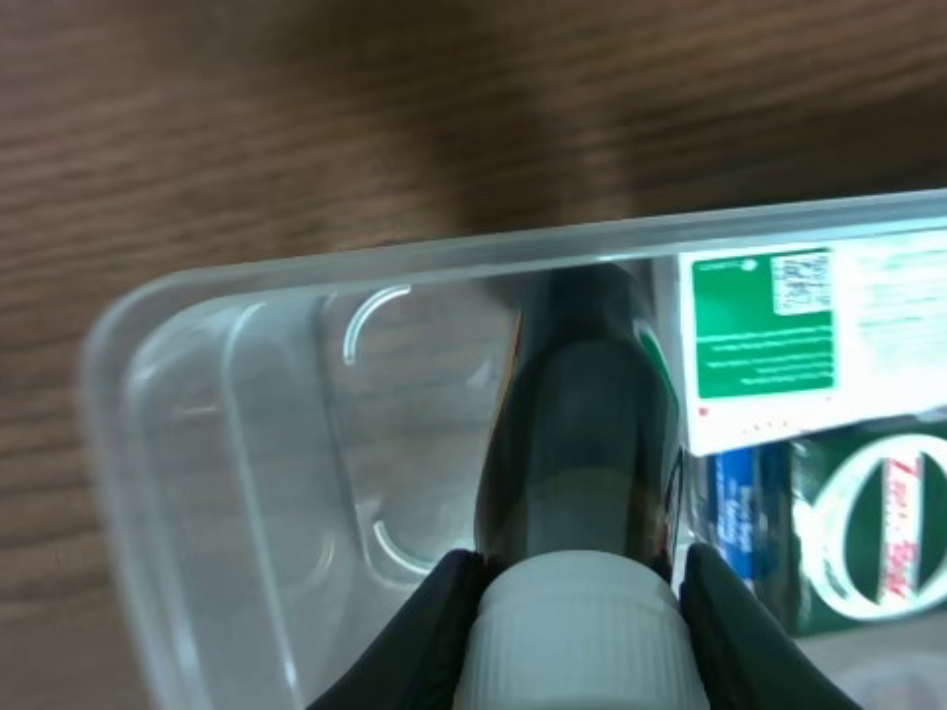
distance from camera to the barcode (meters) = 0.15
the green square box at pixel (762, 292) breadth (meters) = 0.03
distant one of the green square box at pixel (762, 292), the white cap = green square box
